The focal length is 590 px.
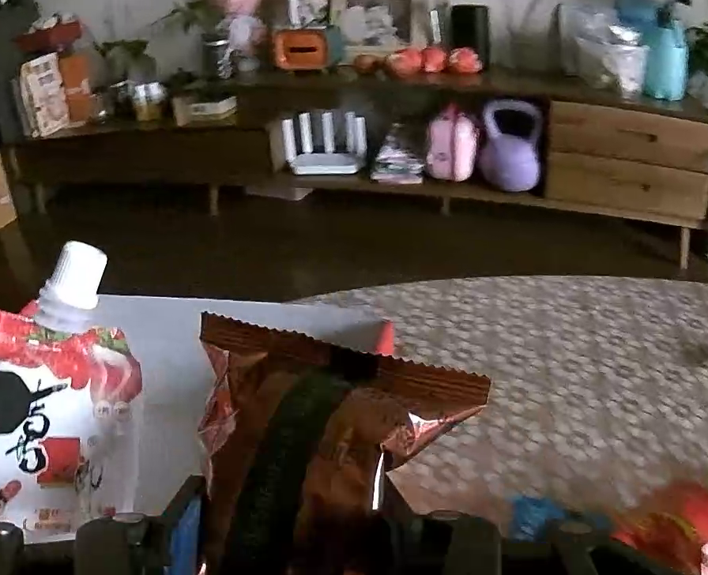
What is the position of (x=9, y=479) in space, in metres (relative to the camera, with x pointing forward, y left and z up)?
(0.151, 0.104, -0.057)

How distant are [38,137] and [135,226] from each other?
0.59 m

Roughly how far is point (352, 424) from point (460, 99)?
1.77 m

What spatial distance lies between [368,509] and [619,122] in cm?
164.0

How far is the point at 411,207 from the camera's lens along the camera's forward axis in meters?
2.01

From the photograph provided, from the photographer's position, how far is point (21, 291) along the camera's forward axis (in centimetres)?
172.5

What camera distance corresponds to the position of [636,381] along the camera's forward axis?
47.2 cm

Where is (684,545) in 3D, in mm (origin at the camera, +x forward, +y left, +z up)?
(266, -186, -133)

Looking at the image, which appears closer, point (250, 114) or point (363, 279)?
point (363, 279)

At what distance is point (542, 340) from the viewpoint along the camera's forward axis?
0.53 meters

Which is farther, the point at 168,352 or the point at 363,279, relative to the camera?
the point at 363,279

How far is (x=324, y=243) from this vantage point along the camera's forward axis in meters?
1.82

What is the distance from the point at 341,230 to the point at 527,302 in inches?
52.82

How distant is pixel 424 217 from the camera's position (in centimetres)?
194.2

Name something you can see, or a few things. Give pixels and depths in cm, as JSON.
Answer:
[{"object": "blue packet", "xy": [538, 512], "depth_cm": 32.7}, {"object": "patterned table", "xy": [608, 373], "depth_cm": 48.4}, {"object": "shiny brown snack bag", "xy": [324, 437], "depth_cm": 11.8}, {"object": "red bag", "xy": [688, 531], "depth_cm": 27.0}]

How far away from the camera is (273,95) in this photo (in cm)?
188.5

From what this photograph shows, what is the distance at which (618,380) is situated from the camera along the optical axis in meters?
0.48

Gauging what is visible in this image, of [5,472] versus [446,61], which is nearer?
[5,472]
